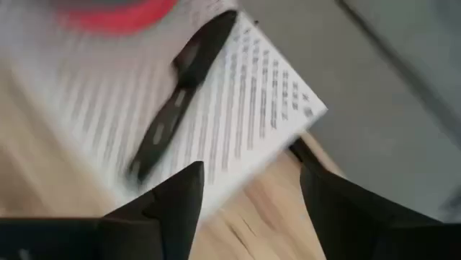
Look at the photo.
Query: Sideways move to line up with the black-handled knife at (x=180, y=101), please.
Result: left: 2.2 inches
Query: Report the depth value at the black-handled knife at (x=180, y=101).
Result: roughly 8.3 inches
Query: In the tool frame, what's the up-or-down component of the offset to the black-handled knife at (x=180, y=101) from the tool axis?
Result: up: 0.3 inches
